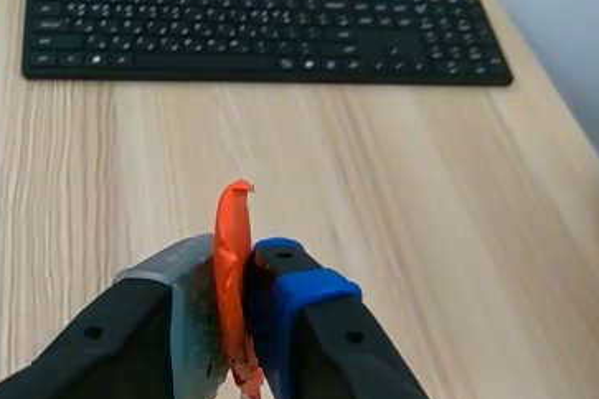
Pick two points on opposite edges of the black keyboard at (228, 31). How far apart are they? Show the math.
Physical size ≈ 40.9 cm
Opposite edges: (26, 26), (496, 38)
Size in pixels = √((496 - 26)² + (38 - 26)²) = 470 px
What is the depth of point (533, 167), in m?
0.527
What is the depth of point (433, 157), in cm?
51.3
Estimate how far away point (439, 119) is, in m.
0.541
